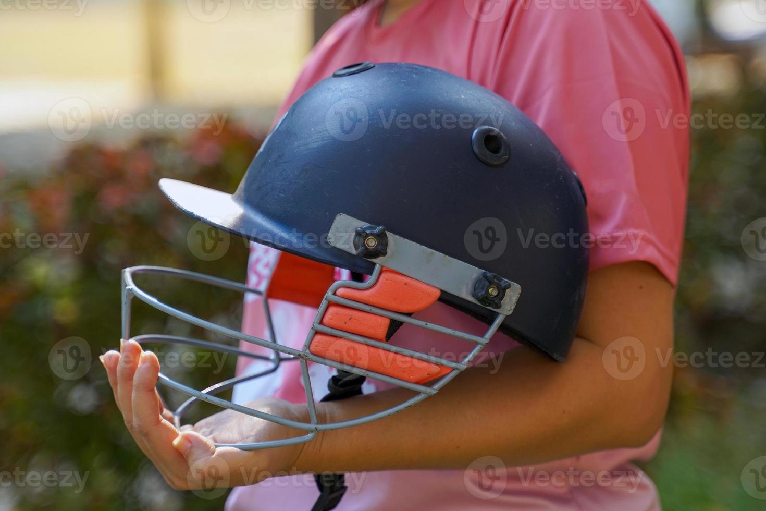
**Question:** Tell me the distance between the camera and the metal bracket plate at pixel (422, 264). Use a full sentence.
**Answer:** The estimated depth of the metal bracket plate at pixel (422, 264) from the camera is 32.6 inches.

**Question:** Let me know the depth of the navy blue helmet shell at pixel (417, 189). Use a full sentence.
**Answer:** The camera sees the navy blue helmet shell at pixel (417, 189) at a depth of 33.5 inches.

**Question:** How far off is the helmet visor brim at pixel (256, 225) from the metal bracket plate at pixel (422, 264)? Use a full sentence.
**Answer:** distance from the metal bracket plate at pixel (422, 264) to the helmet visor brim at pixel (256, 225) is roughly 5.1 inches

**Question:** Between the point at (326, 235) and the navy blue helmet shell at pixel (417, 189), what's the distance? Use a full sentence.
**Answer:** The vector from the point at (326, 235) to the navy blue helmet shell at pixel (417, 189) has a length of 2.9 inches.

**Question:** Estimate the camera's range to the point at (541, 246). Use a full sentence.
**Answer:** From the lens, the point at (541, 246) is about 34.2 inches away.

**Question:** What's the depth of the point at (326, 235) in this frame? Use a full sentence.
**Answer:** Looking through the camera, the point at (326, 235) is about 33.2 inches away.

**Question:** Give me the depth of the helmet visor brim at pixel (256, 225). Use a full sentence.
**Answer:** From where the picture was taken, the helmet visor brim at pixel (256, 225) is about 34.3 inches away.

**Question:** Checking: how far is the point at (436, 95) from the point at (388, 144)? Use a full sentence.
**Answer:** A string stretched from the point at (436, 95) to the point at (388, 144) would measure 2.1 inches.

